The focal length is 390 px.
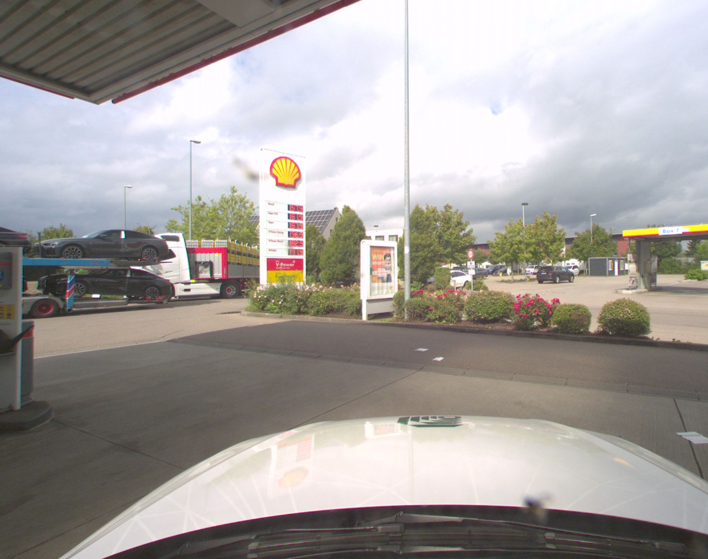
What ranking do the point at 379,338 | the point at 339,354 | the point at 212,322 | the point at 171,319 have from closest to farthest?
1. the point at 339,354
2. the point at 379,338
3. the point at 212,322
4. the point at 171,319

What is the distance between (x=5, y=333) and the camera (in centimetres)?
502

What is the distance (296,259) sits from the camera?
18.8 m

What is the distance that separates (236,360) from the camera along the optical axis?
7844 mm

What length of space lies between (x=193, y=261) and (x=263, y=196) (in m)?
8.99

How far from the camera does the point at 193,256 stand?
25123mm

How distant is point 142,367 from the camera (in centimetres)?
761

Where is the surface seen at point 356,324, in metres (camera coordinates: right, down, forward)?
(0.16, 1.34, 11.88)

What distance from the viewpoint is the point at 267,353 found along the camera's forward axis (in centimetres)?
851

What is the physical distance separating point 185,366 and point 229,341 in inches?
96.5

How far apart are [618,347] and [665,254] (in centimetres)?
7545

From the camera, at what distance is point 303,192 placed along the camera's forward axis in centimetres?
1895

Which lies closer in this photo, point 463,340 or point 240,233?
point 463,340

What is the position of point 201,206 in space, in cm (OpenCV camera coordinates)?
(-2663, -1316, 7637)

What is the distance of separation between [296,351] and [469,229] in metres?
25.9

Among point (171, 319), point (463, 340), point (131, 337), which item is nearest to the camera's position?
point (463, 340)

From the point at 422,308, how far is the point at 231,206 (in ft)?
191

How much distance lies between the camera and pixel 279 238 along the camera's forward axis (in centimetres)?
1834

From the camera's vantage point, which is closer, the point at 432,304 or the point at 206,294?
the point at 432,304

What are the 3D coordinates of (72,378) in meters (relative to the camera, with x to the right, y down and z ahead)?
(-4.20, 1.49, 6.92)

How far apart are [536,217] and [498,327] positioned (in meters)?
34.2

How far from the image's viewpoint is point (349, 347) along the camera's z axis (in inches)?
332
